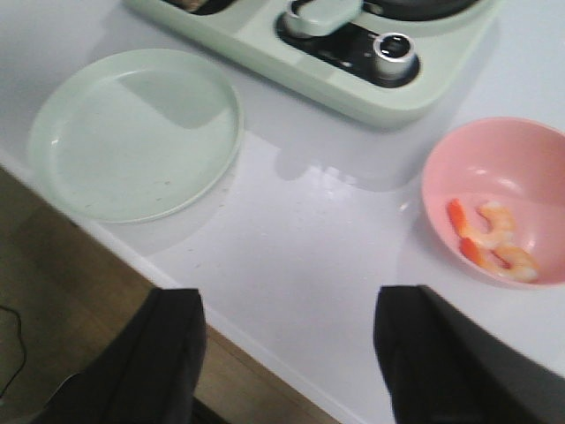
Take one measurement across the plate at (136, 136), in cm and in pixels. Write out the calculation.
Actual size ≈ 18.6 cm
Opposite edges: (30, 164), (241, 108)
Size in the image = √((241 - 30)² + (164 - 108)²) = 218 px
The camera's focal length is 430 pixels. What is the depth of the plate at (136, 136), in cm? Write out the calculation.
Depth = focal length · actual size / size in the image = 430 · 18.6 / 218 = 36.7 cm
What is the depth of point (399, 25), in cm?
38.0
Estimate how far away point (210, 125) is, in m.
0.40
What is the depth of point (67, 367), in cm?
109.3
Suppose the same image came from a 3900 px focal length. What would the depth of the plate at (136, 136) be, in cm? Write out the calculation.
Depth = focal length · actual size / size in the image = 3900 · 18.6 / 218 = 332.8 cm
